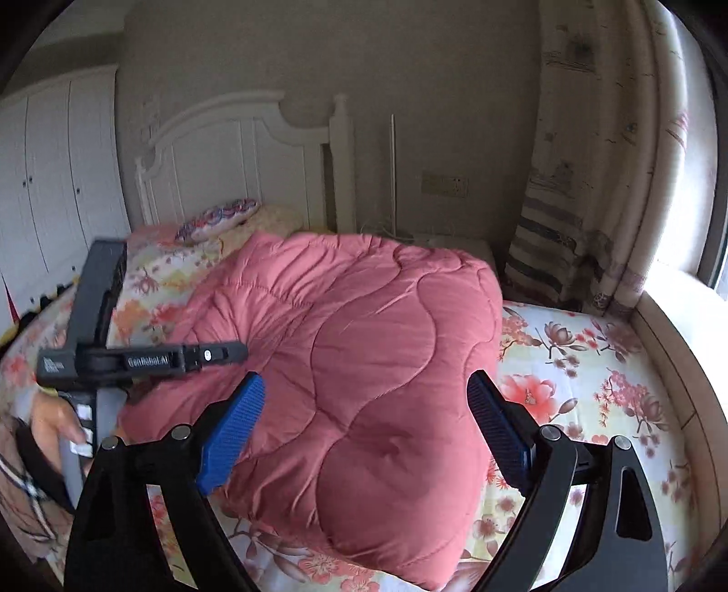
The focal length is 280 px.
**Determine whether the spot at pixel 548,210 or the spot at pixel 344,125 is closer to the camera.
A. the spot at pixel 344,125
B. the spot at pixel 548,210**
B. the spot at pixel 548,210

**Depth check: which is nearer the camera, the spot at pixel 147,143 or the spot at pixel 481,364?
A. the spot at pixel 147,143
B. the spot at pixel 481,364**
B. the spot at pixel 481,364

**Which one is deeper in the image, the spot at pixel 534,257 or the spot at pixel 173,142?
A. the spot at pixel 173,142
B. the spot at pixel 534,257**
A. the spot at pixel 173,142

